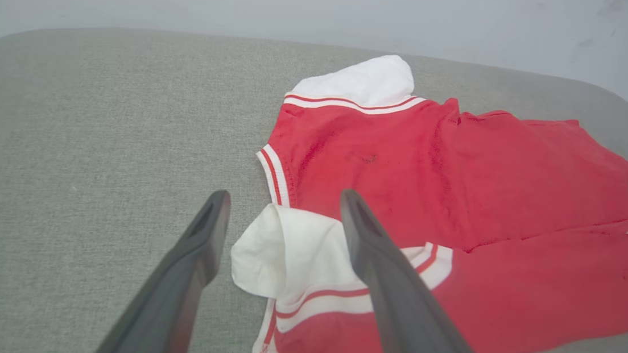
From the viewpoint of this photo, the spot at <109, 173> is 20.3 centimeters away.
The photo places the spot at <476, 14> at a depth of 56.8 centimeters.
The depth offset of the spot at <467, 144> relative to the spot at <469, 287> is 9.9 centimeters.
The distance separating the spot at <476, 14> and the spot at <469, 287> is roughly 58.3 centimeters.
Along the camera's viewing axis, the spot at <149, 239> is 18.2 centimeters out.
